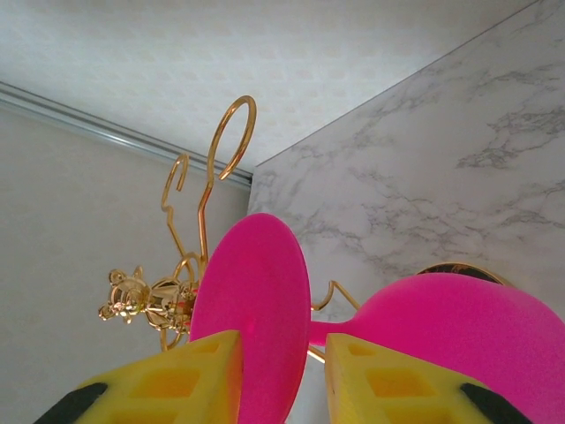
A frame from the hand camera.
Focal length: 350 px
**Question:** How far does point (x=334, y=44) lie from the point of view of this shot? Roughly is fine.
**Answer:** 473 millimetres.

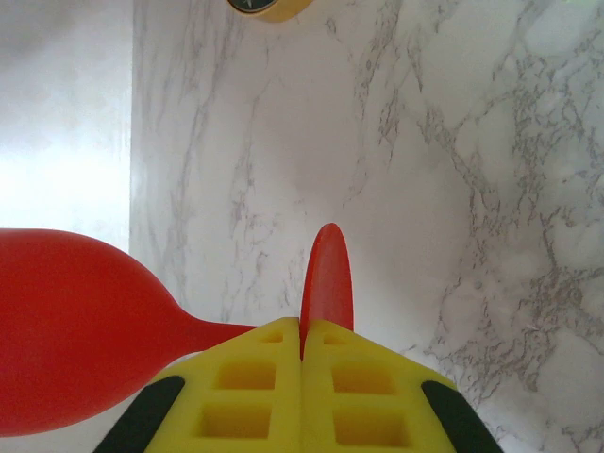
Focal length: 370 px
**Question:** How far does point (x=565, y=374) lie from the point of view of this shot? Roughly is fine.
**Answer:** 151 millimetres.

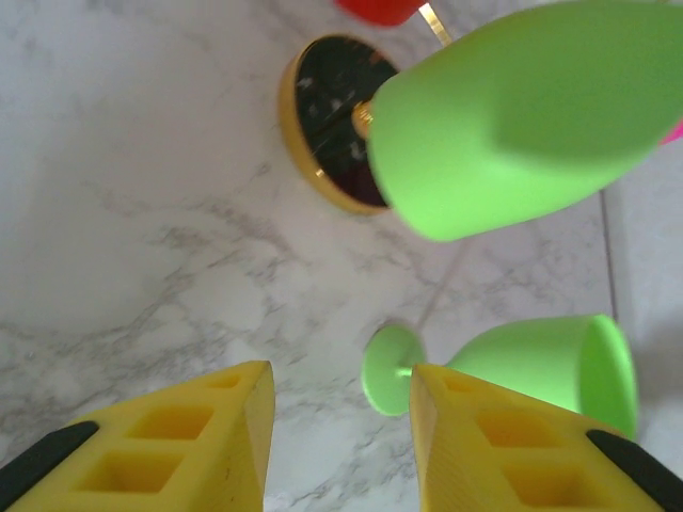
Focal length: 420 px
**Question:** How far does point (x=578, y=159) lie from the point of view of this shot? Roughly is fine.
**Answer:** 136 millimetres.

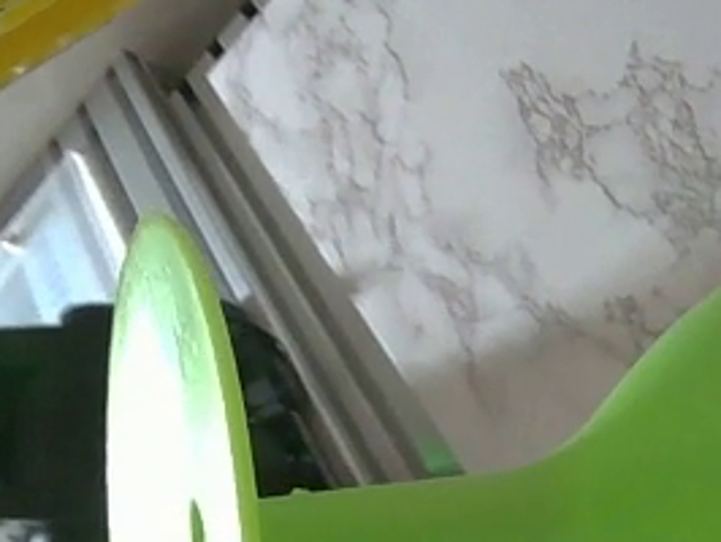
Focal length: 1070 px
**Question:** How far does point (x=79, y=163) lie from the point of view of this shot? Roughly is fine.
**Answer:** 632 millimetres.

